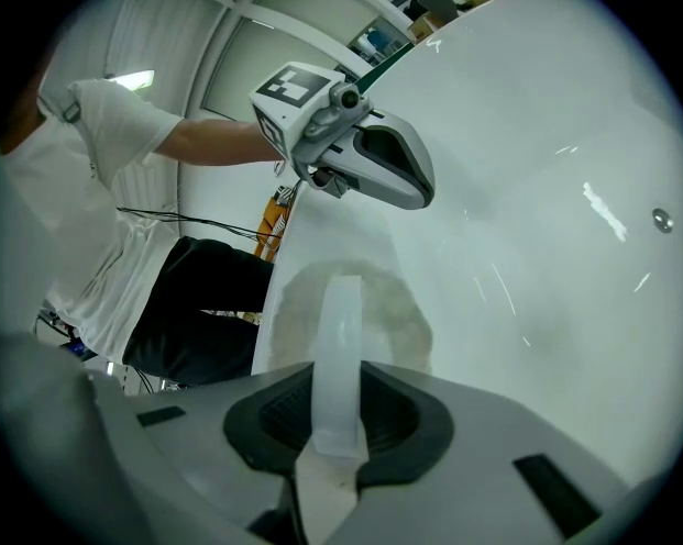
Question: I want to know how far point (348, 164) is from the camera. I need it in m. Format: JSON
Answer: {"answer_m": 0.142}

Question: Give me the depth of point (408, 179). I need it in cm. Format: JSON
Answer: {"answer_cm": 13.3}

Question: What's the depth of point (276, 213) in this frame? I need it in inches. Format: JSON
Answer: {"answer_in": 112.0}

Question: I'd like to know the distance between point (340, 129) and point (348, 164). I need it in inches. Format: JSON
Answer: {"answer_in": 1.6}

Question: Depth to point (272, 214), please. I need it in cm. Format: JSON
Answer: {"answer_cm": 286.5}

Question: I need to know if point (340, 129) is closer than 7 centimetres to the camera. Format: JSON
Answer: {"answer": false}

